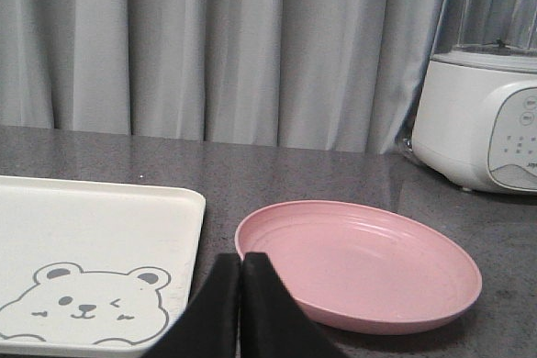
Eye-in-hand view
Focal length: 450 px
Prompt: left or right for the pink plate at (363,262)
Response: right

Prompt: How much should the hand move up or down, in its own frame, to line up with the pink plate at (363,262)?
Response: 15.0 centimeters down

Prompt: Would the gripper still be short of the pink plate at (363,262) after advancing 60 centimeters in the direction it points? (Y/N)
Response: N

